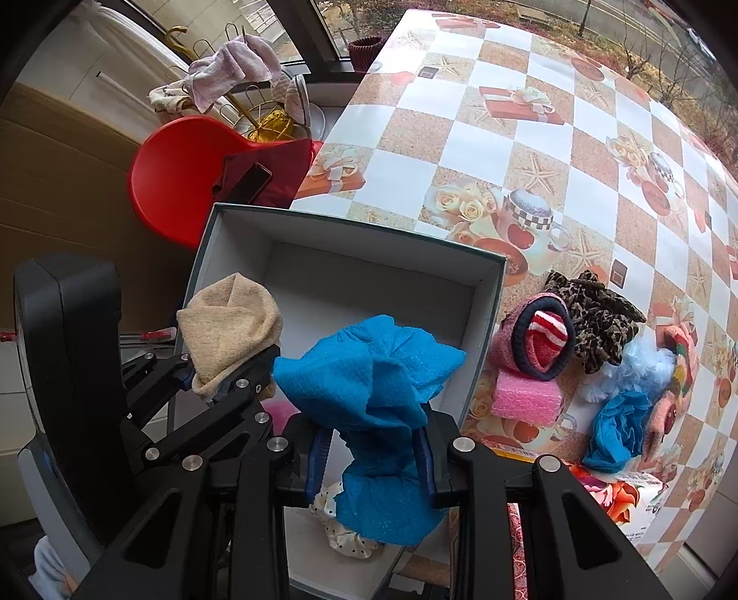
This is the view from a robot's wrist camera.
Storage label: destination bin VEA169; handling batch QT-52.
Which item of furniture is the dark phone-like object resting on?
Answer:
The dark phone-like object is resting on the red chair.
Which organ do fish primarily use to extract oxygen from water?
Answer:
Fish primarily use their gills to extract oxygen from water.
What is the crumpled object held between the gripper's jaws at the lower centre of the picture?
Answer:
It is a crumpled piece of bright blue cloth-like material.
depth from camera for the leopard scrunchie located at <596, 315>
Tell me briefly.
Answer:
I'd say 7.2 in.
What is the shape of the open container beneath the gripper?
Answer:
Rectangular
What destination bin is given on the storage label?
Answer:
VEA169
